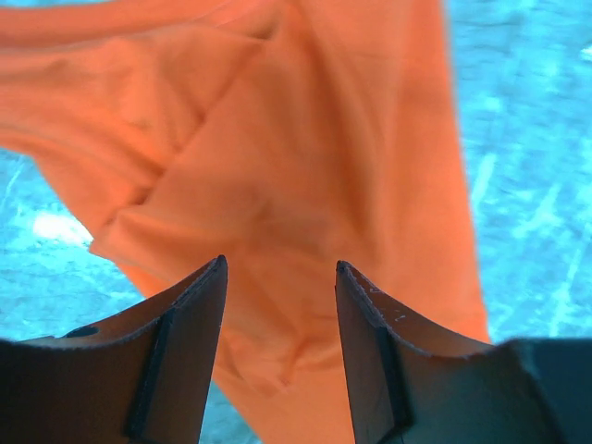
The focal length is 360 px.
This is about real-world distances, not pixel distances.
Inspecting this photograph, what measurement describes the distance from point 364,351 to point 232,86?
0.144m

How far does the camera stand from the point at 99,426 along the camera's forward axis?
60 mm

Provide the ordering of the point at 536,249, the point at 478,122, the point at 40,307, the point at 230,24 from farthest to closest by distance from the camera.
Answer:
the point at 536,249
the point at 478,122
the point at 40,307
the point at 230,24

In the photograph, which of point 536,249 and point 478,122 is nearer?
point 478,122

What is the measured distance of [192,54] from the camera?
0.173m

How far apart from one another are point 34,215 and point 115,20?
101mm

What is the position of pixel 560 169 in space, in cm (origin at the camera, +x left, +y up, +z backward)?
(-18.3, 3.8, -24.7)

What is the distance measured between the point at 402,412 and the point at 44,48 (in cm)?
19.5

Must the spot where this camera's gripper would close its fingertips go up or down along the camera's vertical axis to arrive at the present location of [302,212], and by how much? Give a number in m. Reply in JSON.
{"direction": "up", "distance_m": 0.025}

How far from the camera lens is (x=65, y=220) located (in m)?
0.183

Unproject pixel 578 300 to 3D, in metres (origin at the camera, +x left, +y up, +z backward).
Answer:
(-0.232, -0.062, -0.292)

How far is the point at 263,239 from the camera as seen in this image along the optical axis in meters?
0.209

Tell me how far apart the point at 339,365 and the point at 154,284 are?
0.133 meters

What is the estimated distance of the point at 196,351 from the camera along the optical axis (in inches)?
4.19

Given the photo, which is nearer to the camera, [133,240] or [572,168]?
[133,240]

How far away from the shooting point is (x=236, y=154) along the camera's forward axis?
0.192 m

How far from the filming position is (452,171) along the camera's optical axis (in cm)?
22.7

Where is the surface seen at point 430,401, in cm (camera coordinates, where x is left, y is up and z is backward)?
(-2.0, -2.6, -5.3)

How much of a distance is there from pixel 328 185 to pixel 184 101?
0.290ft

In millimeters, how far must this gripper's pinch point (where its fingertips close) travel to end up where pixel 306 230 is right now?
68

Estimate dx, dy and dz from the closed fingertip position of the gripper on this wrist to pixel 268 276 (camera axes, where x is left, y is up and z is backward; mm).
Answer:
(10, -13, -67)

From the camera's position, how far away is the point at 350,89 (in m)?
0.195

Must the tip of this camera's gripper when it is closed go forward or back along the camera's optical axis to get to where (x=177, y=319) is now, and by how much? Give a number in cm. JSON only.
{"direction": "back", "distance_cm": 6.0}

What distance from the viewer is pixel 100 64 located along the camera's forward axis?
0.534 ft

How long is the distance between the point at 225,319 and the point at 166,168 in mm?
95

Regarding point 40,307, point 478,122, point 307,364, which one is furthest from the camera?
point 307,364
